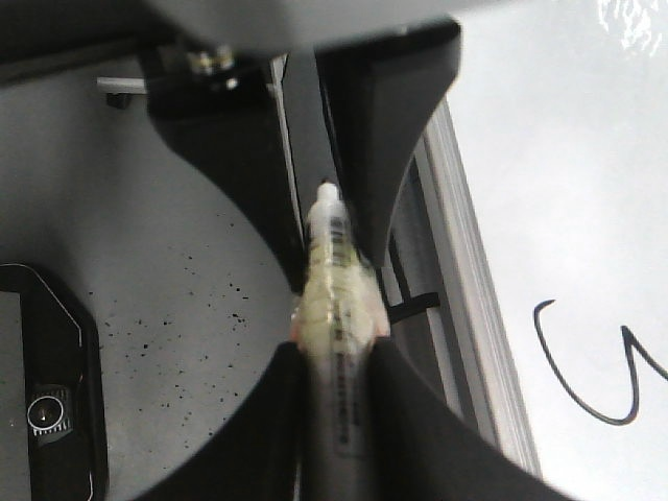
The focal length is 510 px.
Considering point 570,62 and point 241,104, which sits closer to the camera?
point 241,104

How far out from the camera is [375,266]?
0.478ft

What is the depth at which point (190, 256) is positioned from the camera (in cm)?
108.0

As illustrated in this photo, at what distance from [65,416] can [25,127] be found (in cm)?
61.4

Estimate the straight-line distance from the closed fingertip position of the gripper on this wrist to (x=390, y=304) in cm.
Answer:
34.9

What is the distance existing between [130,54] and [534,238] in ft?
0.796

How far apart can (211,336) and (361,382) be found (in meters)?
0.987

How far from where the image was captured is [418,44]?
0.092m

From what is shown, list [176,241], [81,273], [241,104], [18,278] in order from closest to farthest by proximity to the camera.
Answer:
[241,104], [18,278], [81,273], [176,241]

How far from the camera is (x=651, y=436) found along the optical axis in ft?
0.790

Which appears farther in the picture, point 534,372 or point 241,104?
point 534,372

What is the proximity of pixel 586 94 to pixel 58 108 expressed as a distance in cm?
110.6

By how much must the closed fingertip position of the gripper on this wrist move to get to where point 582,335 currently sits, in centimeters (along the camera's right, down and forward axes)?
(12.5, 1.7, 14.6)

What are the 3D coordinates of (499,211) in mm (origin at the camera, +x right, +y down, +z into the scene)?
(93, -16, 297)

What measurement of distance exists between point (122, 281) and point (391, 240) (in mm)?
747

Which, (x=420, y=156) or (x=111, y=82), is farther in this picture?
(x=111, y=82)

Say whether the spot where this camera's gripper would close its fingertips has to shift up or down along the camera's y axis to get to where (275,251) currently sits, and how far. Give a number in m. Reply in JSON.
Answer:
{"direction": "up", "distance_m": 0.029}

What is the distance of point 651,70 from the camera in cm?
25.6

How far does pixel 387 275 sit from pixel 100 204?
2.636 ft

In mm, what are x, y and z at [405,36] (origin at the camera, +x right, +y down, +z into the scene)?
(12, -37, 93)

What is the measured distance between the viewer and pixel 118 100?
1.128 m

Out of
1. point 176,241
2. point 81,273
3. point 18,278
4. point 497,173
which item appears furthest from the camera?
point 176,241

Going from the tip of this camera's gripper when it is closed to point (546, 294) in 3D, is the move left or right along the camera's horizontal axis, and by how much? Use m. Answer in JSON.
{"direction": "right", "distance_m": 0.111}

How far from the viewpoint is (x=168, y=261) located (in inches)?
41.84

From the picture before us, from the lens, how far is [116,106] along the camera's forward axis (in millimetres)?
1125

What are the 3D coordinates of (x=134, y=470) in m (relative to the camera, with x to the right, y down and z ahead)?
(-0.368, 0.415, 0.929)

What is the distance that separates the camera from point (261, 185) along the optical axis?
0.364 feet
